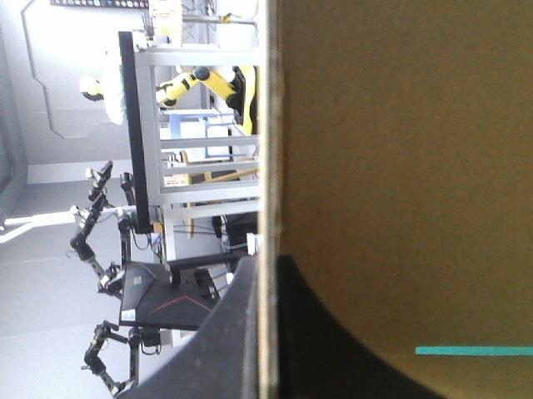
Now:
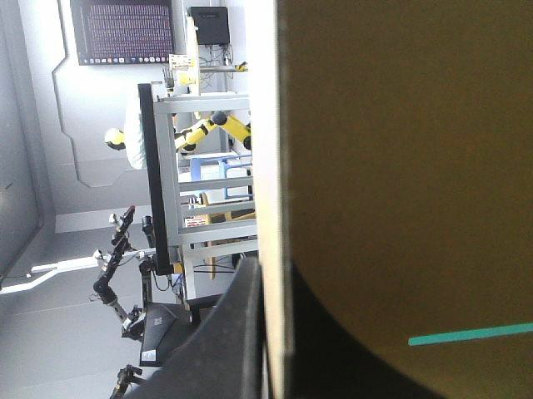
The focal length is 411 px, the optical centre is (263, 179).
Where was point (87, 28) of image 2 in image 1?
out of view
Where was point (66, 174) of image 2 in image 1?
[38, 124]
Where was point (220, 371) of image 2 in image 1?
on the gripper
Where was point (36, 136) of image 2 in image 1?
[5, 82]
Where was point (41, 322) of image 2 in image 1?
[15, 273]
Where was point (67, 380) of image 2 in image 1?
[43, 330]
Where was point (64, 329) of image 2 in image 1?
[39, 281]
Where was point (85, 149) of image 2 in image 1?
[58, 98]
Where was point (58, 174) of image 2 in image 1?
[30, 124]
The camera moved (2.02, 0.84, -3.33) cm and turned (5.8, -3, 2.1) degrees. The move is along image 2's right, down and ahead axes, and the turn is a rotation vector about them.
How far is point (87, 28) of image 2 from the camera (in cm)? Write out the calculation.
Same point in image 1: out of view, so can't triangulate
Estimated depth ≈ 428.0 cm
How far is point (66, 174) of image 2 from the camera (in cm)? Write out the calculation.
Same point in image 1: (38, 124)
Lens distortion: small
With the camera's turn undone = (38, 124) rotated by (-5.8, 3, -2.1) degrees = (66, 174)
Shift in x = 66 - 66 = 0 px, too small to triangulate
Estimated depth ≈ 448.2 cm
